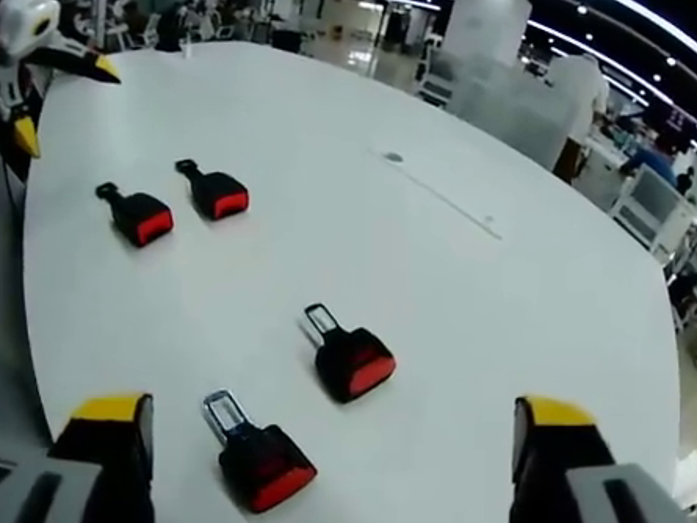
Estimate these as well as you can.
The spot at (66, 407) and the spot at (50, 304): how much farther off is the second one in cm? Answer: 5.1 cm
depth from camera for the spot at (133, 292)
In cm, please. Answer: 25.0 cm
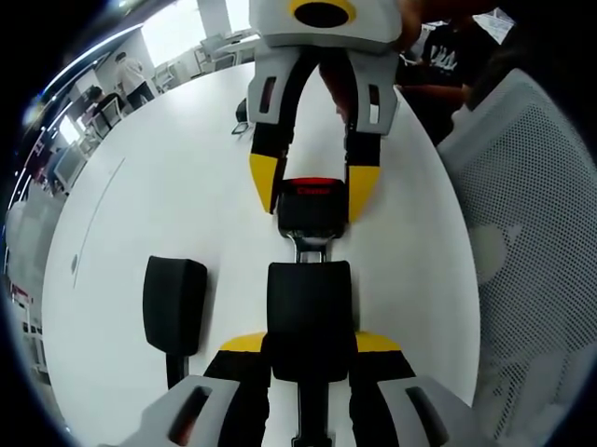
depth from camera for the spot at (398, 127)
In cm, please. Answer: 20.1 cm
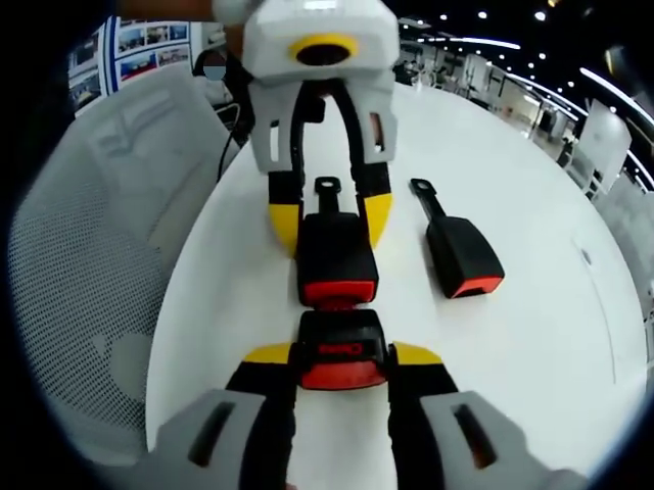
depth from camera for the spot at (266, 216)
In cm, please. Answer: 19.3 cm
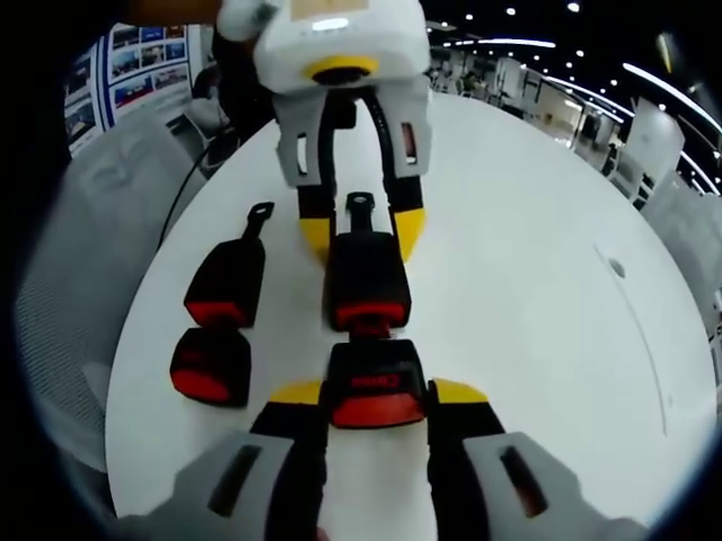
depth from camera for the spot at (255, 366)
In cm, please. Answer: 13.4 cm
